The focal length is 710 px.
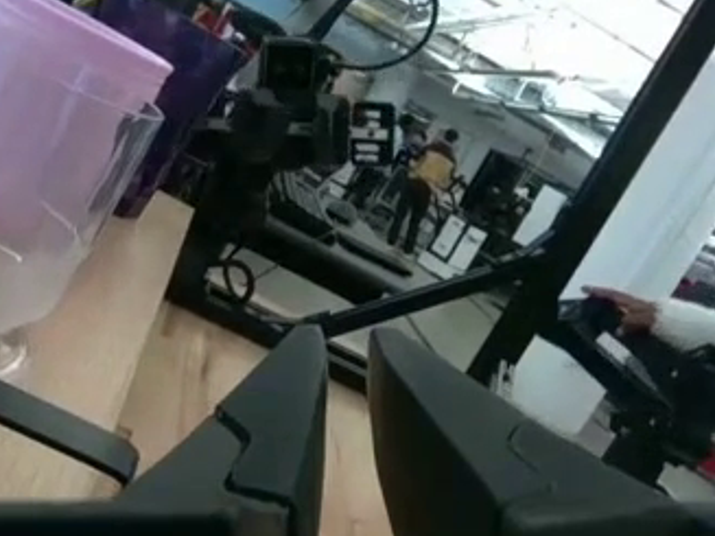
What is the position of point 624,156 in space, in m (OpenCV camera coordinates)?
(0.268, -0.115, 0.745)

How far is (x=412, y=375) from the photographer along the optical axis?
0.291 feet

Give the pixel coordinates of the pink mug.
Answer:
[49, 95]

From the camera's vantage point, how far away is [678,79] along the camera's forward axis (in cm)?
71.2

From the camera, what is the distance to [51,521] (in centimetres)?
3.4

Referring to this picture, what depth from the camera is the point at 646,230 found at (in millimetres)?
4048

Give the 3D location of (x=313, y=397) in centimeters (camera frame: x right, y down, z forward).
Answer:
(-0.5, 1.5, 8.1)

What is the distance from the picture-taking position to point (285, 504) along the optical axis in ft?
0.192

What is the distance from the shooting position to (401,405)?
0.089 metres

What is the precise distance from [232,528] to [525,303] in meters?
0.807

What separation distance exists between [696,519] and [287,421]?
42 mm

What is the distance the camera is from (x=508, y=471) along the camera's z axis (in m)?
0.066

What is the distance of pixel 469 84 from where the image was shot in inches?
205.63

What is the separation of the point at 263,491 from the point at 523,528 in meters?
0.021
